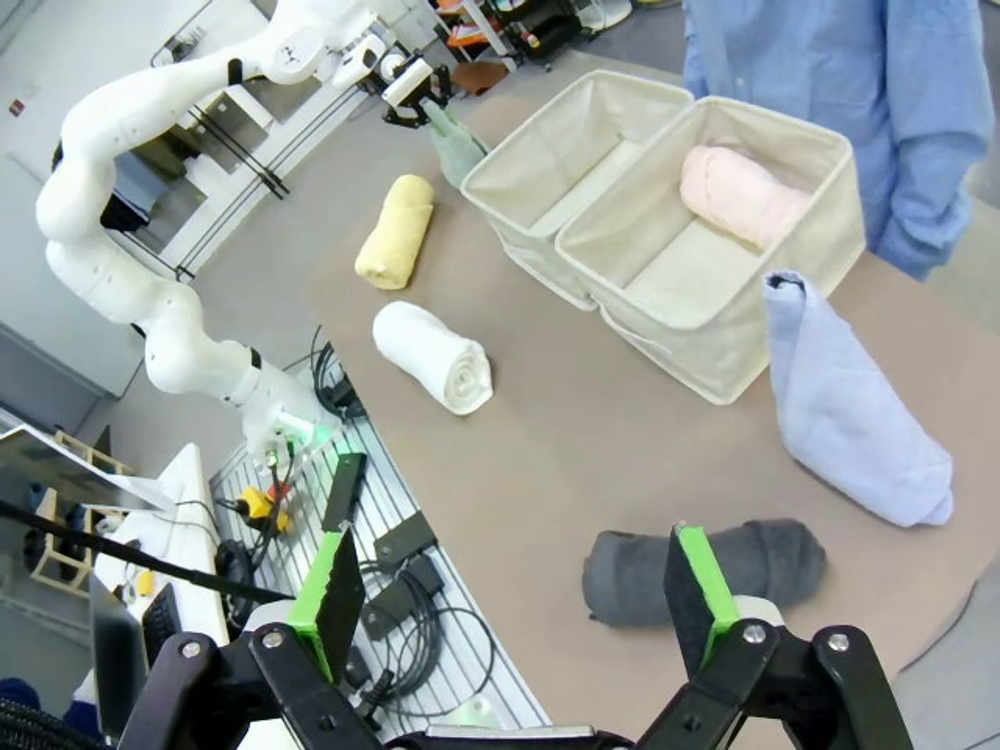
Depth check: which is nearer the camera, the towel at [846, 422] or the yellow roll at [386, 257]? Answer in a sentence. Depth-wise, of the towel at [846, 422] and the yellow roll at [386, 257], the nearer is the towel.
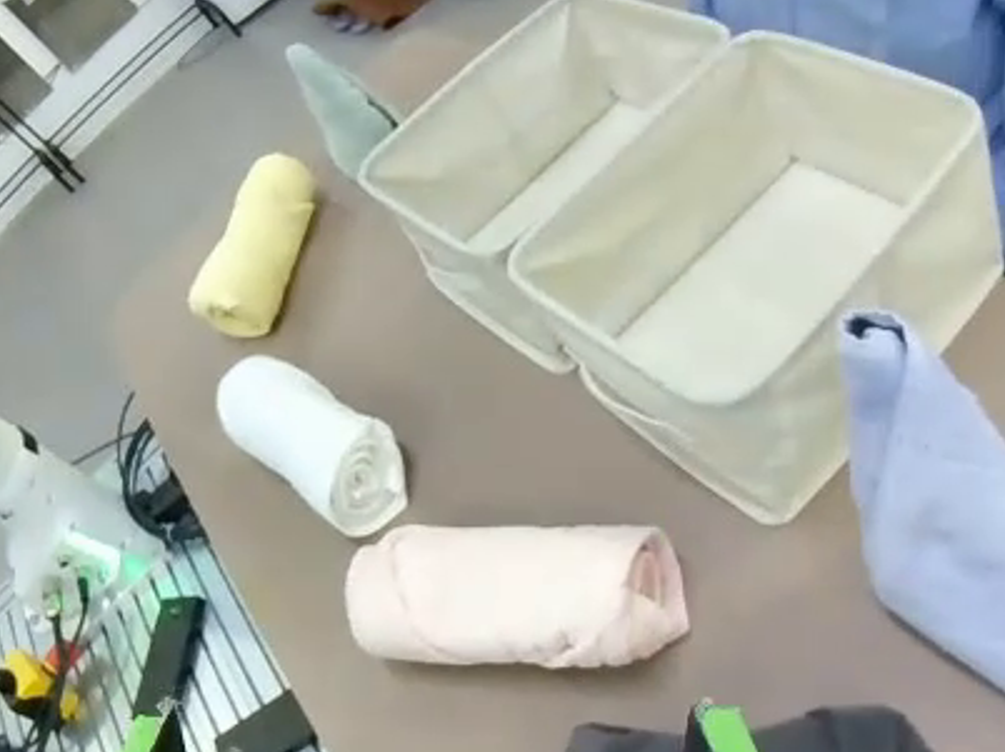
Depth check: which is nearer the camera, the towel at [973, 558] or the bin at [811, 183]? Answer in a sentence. Depth-wise, of the towel at [973, 558] and the bin at [811, 183], the nearer is the towel.
